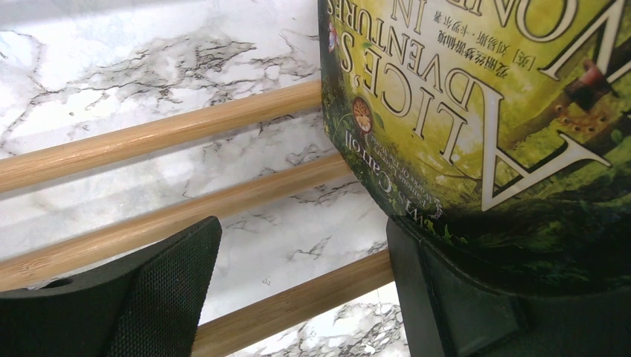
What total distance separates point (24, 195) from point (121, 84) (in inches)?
3.32

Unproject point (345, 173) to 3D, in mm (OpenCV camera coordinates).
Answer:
(18, -6, 220)

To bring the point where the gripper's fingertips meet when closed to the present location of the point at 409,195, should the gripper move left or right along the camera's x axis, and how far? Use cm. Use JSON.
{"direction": "right", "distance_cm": 4.3}

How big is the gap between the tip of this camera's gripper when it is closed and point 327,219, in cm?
8.5

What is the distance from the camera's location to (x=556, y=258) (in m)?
0.08

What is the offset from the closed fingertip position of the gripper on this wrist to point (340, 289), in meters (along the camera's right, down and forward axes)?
(0.017, 0.028, -0.008)

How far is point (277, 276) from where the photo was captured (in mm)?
222

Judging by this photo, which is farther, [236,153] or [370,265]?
[236,153]

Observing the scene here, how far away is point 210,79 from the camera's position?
21.3 cm

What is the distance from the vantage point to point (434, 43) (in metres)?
0.09

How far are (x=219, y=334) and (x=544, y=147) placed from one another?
5.00 inches

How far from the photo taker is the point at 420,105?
0.336ft

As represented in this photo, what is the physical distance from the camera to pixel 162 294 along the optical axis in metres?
0.09

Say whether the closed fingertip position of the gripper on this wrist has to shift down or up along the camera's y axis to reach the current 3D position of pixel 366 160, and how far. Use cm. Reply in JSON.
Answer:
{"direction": "up", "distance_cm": 2.9}

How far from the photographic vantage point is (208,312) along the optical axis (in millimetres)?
210

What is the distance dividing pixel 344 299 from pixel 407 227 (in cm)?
4.4

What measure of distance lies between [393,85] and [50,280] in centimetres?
21.1

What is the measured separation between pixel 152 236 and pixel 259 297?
0.08 metres

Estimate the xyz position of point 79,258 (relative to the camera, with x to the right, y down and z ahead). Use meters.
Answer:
(-0.135, 0.043, 0.181)

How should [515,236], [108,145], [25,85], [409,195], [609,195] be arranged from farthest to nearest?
[25,85] → [108,145] → [409,195] → [515,236] → [609,195]

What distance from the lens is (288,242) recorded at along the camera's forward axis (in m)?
0.22

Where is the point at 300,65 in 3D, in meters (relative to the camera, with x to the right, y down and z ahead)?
(-0.013, -0.084, 0.229)

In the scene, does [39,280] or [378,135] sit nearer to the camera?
[378,135]

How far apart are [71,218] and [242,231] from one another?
10.1cm

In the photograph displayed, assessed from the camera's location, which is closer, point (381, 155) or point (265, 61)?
point (381, 155)

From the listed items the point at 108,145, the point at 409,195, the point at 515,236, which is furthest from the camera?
the point at 108,145

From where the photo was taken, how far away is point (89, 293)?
0.211 feet
